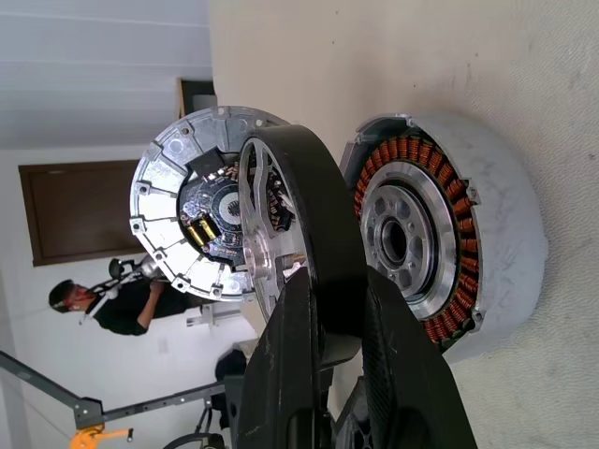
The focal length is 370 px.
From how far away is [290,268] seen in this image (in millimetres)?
138

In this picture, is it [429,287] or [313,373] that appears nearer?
[313,373]

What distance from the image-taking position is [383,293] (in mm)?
81

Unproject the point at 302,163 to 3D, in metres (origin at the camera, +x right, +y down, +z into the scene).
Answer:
(0.002, -0.015, 0.093)

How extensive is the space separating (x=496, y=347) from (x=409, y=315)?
8.8 centimetres

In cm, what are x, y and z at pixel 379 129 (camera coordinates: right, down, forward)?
(3.3, -3.7, 14.5)

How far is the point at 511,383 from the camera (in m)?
0.14

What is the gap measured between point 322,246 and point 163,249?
105 millimetres

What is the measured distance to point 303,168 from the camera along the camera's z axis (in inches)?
3.62

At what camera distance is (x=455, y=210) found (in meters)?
0.11

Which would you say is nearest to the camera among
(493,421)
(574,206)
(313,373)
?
(313,373)

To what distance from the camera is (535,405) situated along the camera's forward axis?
0.418 feet

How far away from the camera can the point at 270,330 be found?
2.87 inches

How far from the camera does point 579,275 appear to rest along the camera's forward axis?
10.9cm

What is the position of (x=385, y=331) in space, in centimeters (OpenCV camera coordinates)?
(1.7, 2.1, 7.2)

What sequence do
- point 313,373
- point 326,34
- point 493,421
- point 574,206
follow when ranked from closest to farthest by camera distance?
point 313,373 → point 574,206 → point 493,421 → point 326,34

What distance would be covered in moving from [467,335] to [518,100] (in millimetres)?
78

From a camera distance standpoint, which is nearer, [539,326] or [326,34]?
[539,326]

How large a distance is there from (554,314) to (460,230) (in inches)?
1.67

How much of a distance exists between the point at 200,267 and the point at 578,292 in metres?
0.14

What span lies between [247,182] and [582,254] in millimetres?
118

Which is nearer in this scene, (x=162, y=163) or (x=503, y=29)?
(x=503, y=29)

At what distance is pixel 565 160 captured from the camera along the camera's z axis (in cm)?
10.9
